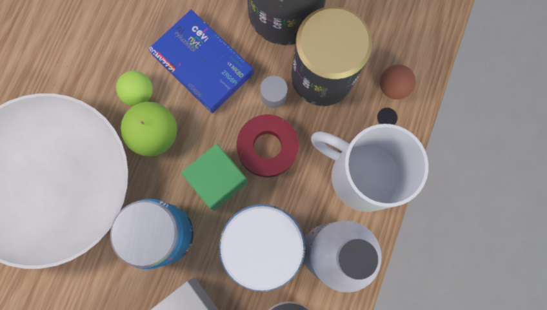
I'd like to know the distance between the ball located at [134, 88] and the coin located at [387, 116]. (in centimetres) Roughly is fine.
29 cm
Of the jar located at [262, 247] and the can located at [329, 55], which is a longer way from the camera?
the can
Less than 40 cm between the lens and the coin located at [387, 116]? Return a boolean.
false
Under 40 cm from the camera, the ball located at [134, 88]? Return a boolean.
false
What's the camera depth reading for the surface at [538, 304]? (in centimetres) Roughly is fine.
126 cm
